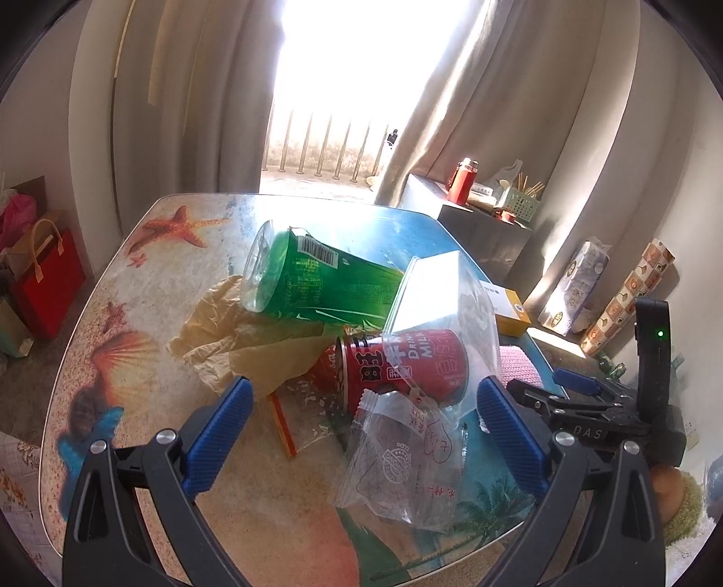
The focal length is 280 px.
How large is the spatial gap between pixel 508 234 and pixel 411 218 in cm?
77.1

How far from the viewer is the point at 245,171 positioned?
0.893 meters

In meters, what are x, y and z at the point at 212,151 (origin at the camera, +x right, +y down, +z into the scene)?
(-0.552, -0.564, 0.802)

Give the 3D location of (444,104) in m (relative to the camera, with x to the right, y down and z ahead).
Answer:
(0.346, -0.845, 0.908)

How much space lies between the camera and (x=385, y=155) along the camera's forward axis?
1985 mm

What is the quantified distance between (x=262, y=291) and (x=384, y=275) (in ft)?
0.324

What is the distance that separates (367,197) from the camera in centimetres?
189.8

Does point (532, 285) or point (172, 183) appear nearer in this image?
point (172, 183)

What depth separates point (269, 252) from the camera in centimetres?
18.5

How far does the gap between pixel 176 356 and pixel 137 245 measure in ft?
0.784

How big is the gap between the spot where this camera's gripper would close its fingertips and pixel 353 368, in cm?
4.9

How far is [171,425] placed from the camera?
6.44 inches

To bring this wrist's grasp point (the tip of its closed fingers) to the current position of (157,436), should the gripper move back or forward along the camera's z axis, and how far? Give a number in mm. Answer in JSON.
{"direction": "back", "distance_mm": 72}

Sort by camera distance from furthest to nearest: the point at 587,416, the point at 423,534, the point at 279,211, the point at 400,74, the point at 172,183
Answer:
the point at 400,74 > the point at 172,183 > the point at 279,211 > the point at 423,534 > the point at 587,416

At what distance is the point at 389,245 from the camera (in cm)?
44.2

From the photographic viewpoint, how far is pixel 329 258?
7.79 inches

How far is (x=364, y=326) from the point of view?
8.86 inches

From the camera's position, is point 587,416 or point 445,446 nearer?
point 587,416

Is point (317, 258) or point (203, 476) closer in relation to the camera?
point (203, 476)

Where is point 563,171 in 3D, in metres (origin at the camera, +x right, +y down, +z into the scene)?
(1.002, -0.663, 0.994)

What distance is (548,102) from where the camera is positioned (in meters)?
0.830

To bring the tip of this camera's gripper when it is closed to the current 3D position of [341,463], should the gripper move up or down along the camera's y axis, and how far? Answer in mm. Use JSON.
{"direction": "down", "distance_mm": 85}

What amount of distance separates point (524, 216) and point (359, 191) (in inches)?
48.63

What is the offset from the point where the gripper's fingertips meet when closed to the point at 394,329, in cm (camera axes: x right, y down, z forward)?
(2.2, -1.8, 5.6)

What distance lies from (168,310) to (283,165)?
2051mm

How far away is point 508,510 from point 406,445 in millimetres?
142

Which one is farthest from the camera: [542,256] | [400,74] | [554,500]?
[400,74]
